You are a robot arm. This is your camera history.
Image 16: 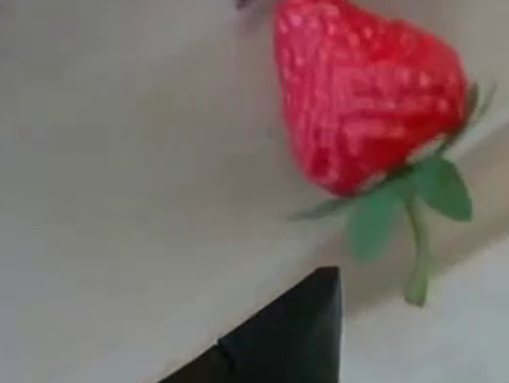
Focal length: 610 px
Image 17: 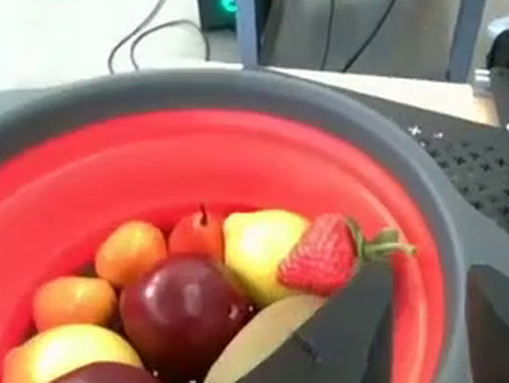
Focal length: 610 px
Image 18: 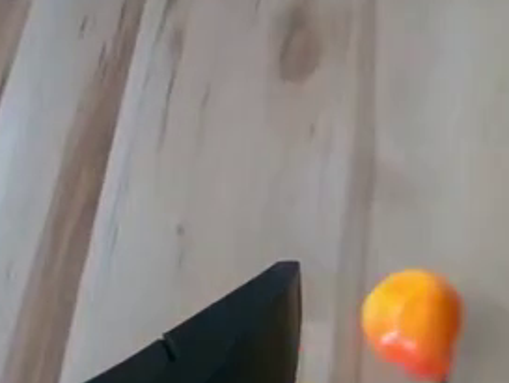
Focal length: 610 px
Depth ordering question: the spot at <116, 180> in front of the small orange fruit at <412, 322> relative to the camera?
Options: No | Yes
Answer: No
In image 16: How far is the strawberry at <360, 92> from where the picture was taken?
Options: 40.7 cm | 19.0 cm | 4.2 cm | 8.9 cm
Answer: 8.9 cm
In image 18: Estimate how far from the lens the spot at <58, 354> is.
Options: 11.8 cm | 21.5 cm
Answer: 21.5 cm
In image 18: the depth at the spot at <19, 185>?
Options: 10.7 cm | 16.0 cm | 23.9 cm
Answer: 23.9 cm
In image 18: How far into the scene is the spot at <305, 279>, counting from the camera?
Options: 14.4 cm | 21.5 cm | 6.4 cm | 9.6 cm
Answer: 21.5 cm
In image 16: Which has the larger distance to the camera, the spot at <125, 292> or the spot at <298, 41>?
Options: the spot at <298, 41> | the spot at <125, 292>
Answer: the spot at <125, 292>
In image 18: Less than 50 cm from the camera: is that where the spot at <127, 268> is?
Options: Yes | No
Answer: Yes
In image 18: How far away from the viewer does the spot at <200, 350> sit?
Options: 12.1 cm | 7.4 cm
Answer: 7.4 cm
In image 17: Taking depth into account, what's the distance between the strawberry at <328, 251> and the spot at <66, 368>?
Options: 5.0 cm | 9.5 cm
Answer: 9.5 cm
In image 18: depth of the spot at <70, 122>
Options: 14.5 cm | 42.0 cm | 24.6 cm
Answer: 24.6 cm
